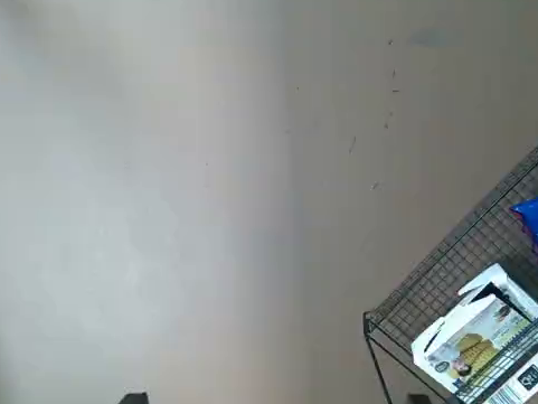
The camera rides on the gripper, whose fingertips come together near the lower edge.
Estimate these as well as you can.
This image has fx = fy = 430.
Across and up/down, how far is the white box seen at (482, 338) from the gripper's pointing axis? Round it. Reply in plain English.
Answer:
The gripper should go 22cm to the right and 10cm down.
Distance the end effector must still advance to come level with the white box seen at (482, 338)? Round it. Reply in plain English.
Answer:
I'd say 36cm.
